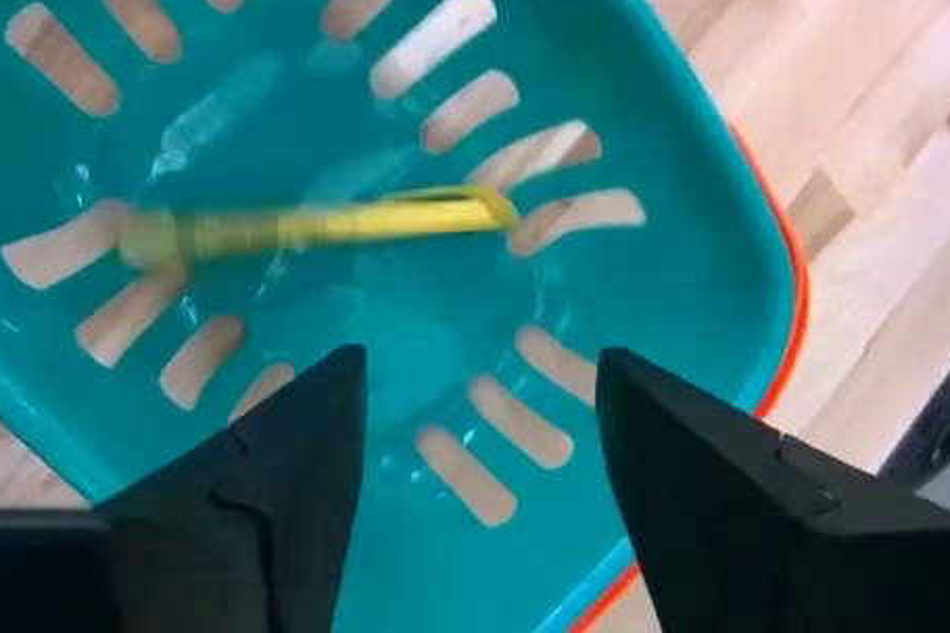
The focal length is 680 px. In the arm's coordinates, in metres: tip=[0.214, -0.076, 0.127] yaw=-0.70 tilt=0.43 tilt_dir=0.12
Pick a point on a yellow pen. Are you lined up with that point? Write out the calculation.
Yellow pen: at (316, 224)
Spot straight below the gripper: (345, 301)
Gap right in the image ≈ -0.011 m
Gap up in the image ≈ 0.027 m
Image right, in the arm's axes = (cos(yaw), sin(yaw)) = (cos(-0.70), sin(-0.70)) = (0.765, -0.644)
Image up, in the arm's axes = (-sin(yaw), cos(yaw)) = (0.644, 0.765)
Move = gap right * image right + gap up * image up = -0.011 * (0.765, -0.644) + 0.027 * (0.644, 0.765) = (0.009, 0.028) m
New position = tip + move = (0.214, -0.076) + (0.009, 0.028) = (0.223, -0.048) m
Length of the move = sqrt(0.009^2 + 0.028^2) = 0.029 m
Lined up (within 0.02 m)? 0.029 >= 0.02, so no
